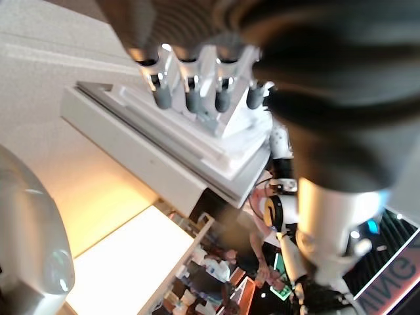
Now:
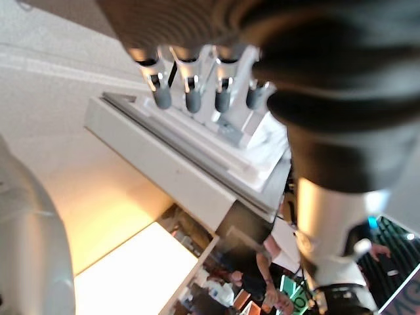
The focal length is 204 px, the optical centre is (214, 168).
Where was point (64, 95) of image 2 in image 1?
[49, 80]
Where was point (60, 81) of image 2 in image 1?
[43, 65]
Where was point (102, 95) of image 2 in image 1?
[76, 84]
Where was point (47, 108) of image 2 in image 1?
[32, 95]
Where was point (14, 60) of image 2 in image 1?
out of view
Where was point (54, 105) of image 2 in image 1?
[40, 92]
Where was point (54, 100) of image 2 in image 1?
[39, 86]
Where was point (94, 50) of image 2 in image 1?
[77, 31]
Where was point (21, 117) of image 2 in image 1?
[6, 105]
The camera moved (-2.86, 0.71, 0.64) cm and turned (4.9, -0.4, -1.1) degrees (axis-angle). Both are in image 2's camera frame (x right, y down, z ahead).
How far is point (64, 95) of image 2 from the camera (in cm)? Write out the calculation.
Same point in image 1: (49, 80)
Lens distortion: small
Without the rotation = (49, 80) rotated by (-4.9, 0.4, 1.1) degrees = (58, 97)
Disparity in x = 58 - 64 = -6 px, too small to triangulate
Estimated depth ≈ 70.6 cm
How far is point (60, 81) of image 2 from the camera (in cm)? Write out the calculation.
Same point in image 1: (43, 65)
Lens distortion: small
Without the rotation = (43, 65) rotated by (-4.9, 0.4, 1.1) degrees = (54, 83)
Disparity in x = 54 - 60 = -6 px, too small to triangulate
Estimated depth ≈ 67.4 cm
